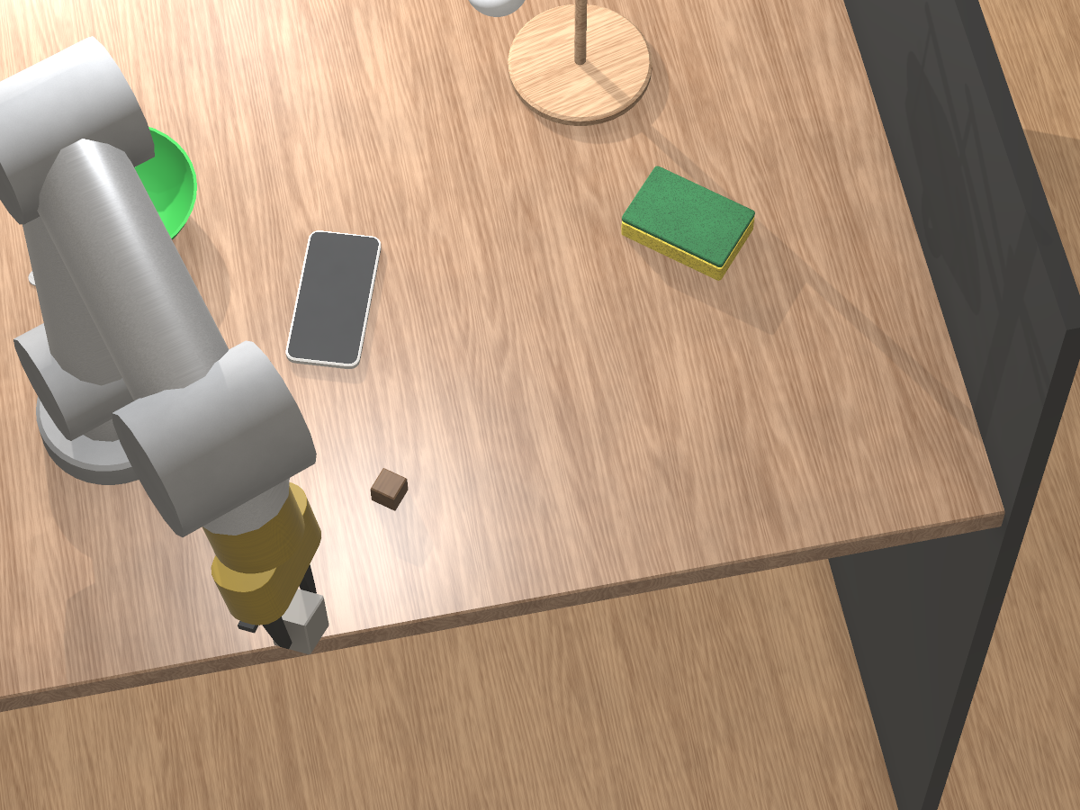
What is the depth value of the phone at pixel <333, 300>? Give it in feet.
9.0 feet
How far apart are the block at pixel <305, 621> and the phone at pixel <333, 300> in real space, point to point? Give it in feet.
1.7 feet
What distance separates the sponge at pixel <688, 222> from the camera? Give it in feet.
9.0 feet
distance from camera to the point at <145, 163>? Give it in feet.
9.2 feet
The block at pixel <305, 621> is how far from the camera? Give it in feet.
7.5 feet
Depth reading at the point at <171, 202>? Give it in feet.
9.1 feet
For this image, determine the depth of the point at <31, 304>. Give it in feet.
9.0 feet
From where this photo was taken, how far away is the point at <27, 369>? Give it in feet.
8.5 feet
